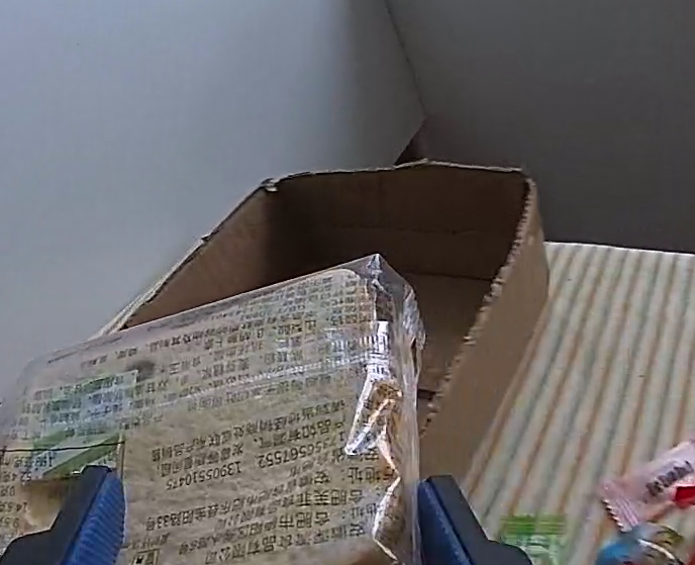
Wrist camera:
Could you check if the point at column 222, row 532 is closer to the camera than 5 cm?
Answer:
No.
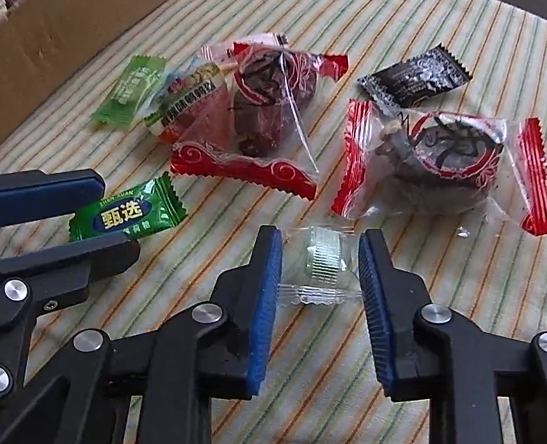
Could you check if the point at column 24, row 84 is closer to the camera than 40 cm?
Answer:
Yes.
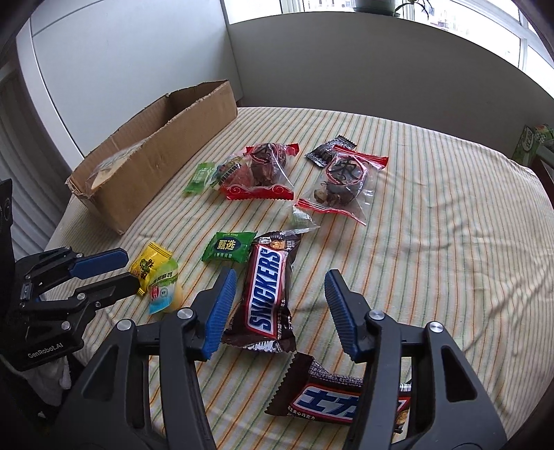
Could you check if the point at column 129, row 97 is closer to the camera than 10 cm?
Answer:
No.
